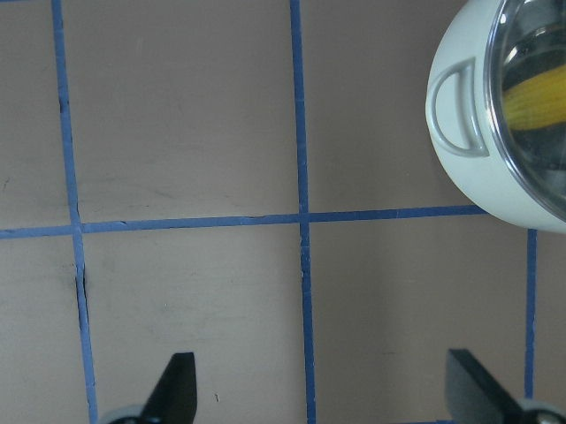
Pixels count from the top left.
* **fingertip-to-lid at [525, 61] lateral offset:** right by 198 millimeters
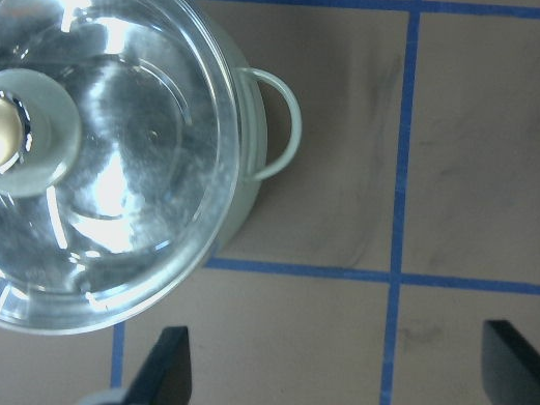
* **fingertip-to-lid at [102, 138] lateral offset:** left by 148 millimeters
